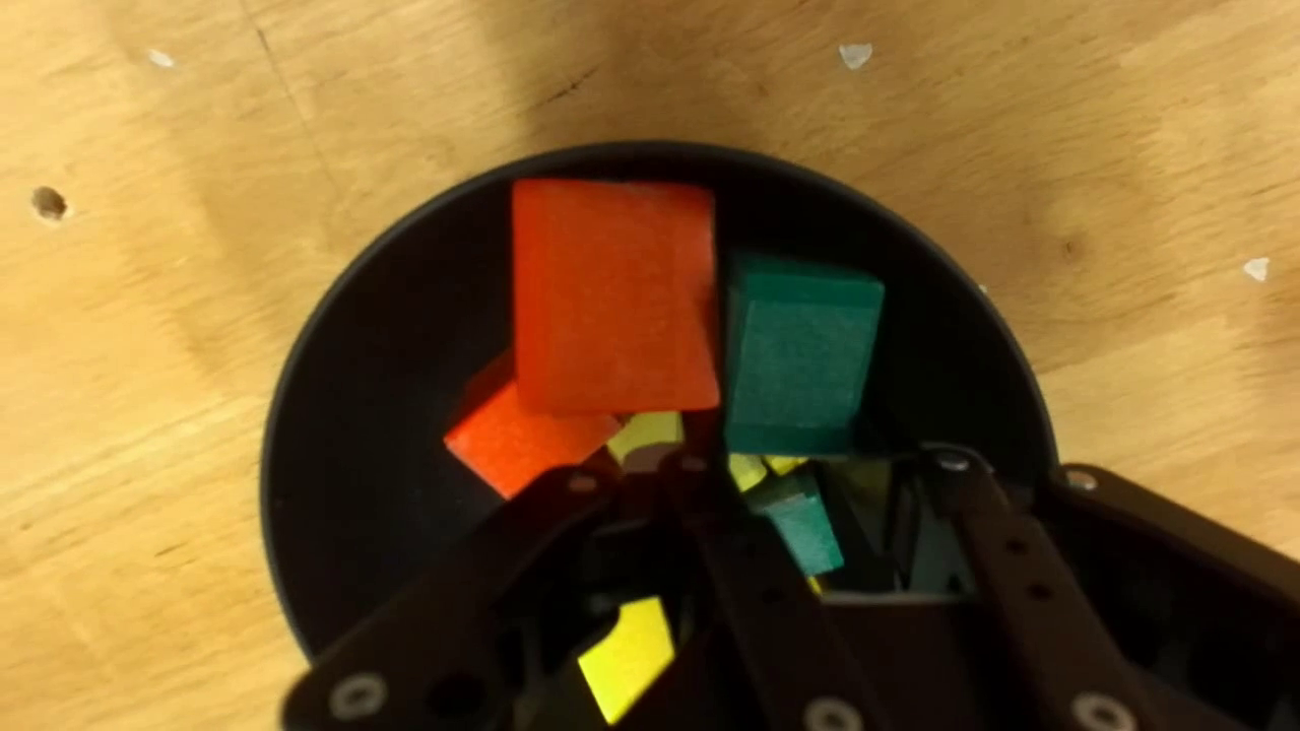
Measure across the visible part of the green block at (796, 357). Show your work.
Actual span ≈ 3.0 cm
Opposite edges: (726, 352), (869, 363)
Apparent span = √((869 − 726)² + (363 − 352)²) = 143 px
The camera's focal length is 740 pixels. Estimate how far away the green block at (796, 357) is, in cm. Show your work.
Distance = focal length × actual span / apparent span = 740 × 3.0 / 143 = 15.5 cm
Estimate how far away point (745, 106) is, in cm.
19.5
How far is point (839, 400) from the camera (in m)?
0.155
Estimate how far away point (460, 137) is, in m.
0.201
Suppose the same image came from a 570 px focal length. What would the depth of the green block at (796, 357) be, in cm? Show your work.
Distance = focal length × actual span / apparent span = 570 × 3.0 / 143 = 12.0 cm
